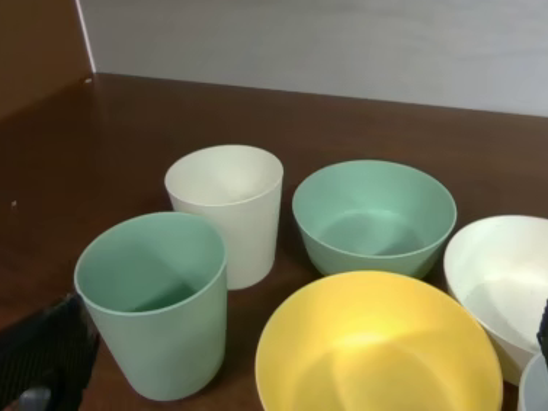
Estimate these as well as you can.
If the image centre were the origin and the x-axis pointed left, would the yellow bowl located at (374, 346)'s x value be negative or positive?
Negative.
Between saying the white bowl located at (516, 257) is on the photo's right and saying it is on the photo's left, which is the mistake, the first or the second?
The second.
